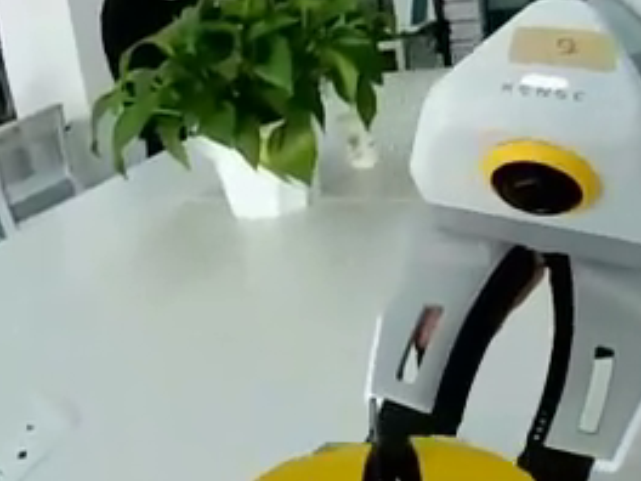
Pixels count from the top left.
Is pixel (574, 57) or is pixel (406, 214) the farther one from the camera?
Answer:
pixel (406, 214)
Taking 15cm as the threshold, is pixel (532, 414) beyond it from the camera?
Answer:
yep
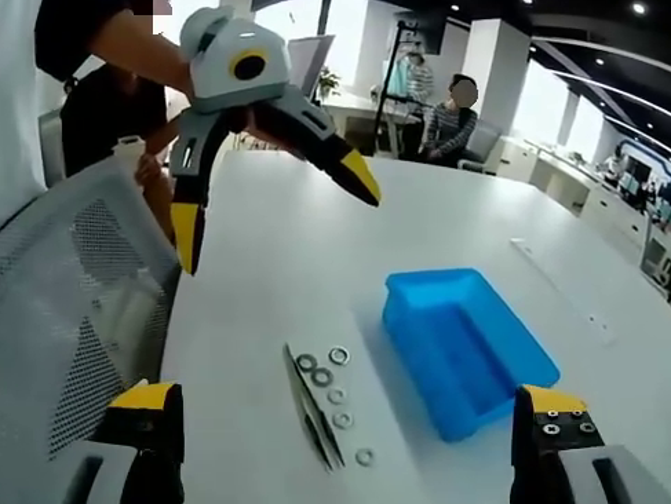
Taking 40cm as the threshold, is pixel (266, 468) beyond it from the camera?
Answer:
nope
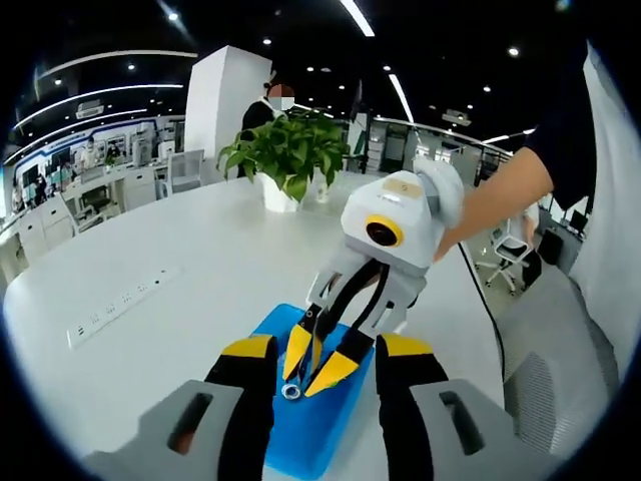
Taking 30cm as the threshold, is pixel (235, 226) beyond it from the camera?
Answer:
yep
